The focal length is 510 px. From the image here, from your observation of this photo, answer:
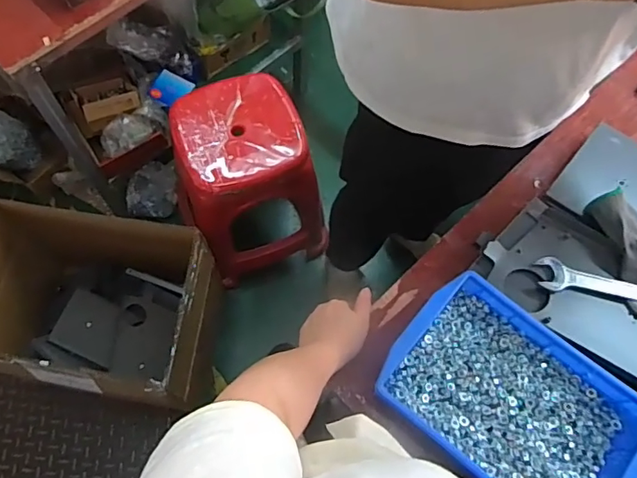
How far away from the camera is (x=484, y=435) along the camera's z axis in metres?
0.558

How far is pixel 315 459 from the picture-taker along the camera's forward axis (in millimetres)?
422

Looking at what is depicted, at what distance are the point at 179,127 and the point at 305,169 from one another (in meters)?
0.296

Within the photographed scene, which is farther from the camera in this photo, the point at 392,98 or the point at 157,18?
the point at 157,18

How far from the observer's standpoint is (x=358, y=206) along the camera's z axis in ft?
4.580

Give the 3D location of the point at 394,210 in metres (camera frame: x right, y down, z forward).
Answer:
(0.199, -0.074, 1.366)

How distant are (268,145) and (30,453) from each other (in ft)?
3.178

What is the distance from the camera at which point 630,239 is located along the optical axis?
0.630 m

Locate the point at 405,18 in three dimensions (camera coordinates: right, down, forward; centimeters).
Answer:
(9.0, -23.1, 54.5)

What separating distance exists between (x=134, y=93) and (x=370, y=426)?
40.99 inches

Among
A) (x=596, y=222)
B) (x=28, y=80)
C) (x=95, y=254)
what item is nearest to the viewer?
(x=596, y=222)

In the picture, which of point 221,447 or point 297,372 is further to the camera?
point 297,372

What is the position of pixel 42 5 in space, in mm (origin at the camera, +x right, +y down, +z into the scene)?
(-511, -431, 918)

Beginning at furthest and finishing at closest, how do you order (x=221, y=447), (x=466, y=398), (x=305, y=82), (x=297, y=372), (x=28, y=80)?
(x=305, y=82) > (x=28, y=80) > (x=466, y=398) > (x=297, y=372) > (x=221, y=447)

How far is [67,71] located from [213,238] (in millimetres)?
605

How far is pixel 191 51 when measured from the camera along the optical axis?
1.340 m

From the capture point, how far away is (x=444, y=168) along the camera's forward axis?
4.139 feet

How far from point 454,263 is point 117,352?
0.870 m

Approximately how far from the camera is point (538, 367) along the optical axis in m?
0.590

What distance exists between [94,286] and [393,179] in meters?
0.832

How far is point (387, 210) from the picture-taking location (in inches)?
54.02

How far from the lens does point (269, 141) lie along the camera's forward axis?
1124 mm

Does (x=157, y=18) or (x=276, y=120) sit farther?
(x=157, y=18)
